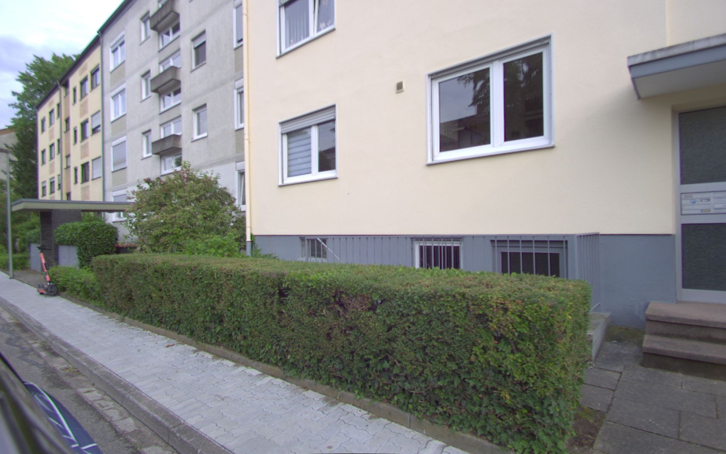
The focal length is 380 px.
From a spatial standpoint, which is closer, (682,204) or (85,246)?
(682,204)

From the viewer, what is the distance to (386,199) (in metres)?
6.35

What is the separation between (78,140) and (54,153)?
269 inches

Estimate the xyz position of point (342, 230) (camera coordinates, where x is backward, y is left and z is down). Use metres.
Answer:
(-7.02, 0.28, 0.08)

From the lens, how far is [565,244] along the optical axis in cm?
456

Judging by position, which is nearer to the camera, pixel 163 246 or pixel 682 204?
pixel 682 204

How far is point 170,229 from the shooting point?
857cm

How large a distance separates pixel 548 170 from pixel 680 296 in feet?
6.11

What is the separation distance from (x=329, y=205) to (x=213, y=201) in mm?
3547

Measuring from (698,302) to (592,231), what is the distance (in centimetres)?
120

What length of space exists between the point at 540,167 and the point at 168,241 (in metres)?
7.67

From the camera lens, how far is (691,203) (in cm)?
405

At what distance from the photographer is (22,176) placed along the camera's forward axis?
125ft

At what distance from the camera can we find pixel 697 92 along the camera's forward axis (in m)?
3.84

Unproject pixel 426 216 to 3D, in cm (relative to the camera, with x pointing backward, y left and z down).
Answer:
(-583, -107, -14)

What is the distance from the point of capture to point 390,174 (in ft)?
20.6

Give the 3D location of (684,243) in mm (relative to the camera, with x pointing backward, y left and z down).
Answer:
(-4011, -3473, 179)

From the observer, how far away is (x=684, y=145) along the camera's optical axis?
403 cm

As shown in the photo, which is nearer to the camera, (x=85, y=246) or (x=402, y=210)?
(x=402, y=210)

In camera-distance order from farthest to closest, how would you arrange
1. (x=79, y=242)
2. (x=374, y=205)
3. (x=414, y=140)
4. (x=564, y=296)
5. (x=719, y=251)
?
(x=79, y=242) → (x=564, y=296) → (x=374, y=205) → (x=414, y=140) → (x=719, y=251)

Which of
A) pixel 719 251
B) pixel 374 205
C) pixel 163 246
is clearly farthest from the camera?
pixel 163 246

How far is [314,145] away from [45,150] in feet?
121

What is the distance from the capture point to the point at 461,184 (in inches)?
215
